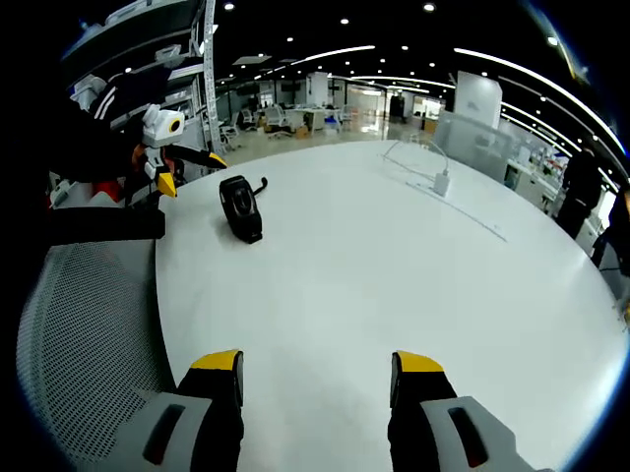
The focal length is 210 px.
more distant: pixel column 318, row 141 or pixel column 154, row 308: pixel column 318, row 141
depth of pixel column 260, row 264 (cm): 27.0
the tape measure @ column 241, row 207 distance from lens (cm): 29.3
estimated depth of pixel column 303, row 191 (cm): 42.2
depth gap pixel column 370, row 147 vs pixel column 172, row 128 (cm): 46.3
camera depth of pixel column 230, row 330 (cm): 19.6
straight-line distance the tape measure @ column 241, row 207 to pixel column 370, row 147 (cm): 63.7
